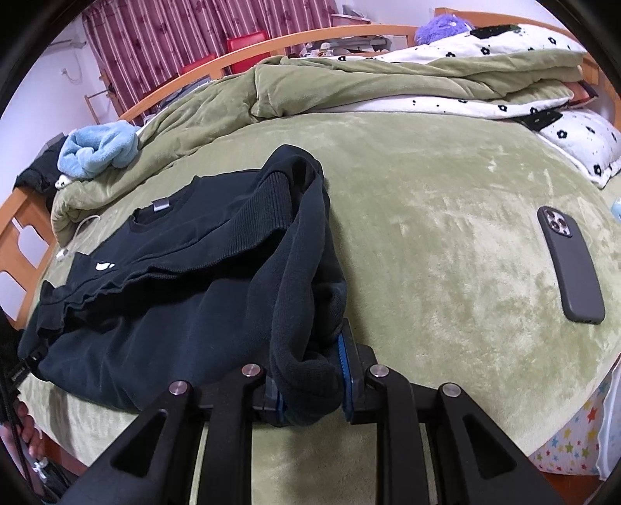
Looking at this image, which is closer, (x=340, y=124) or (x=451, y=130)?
(x=451, y=130)

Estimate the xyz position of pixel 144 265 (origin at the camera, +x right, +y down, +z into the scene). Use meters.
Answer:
(-0.155, 0.001, 0.176)

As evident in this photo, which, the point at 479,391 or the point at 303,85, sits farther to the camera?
the point at 303,85

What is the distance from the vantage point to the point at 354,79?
41.5 centimetres

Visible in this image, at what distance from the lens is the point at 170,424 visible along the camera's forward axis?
49 mm

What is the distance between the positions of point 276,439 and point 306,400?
0.092 meters

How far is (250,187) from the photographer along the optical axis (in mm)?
299

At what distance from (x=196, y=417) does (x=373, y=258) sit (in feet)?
0.576

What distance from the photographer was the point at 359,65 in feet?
1.478

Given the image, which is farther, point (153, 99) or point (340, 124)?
point (153, 99)

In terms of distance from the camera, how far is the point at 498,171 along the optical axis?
24.1 cm

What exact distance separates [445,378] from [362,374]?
92mm

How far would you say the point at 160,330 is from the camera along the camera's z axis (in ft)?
0.587

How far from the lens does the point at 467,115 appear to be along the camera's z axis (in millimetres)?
372

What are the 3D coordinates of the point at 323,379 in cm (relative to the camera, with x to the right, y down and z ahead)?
(0.3, 4.1, 7.9)

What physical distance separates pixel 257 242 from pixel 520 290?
0.722ft

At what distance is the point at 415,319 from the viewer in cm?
16.0

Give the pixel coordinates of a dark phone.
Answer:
[570,268]
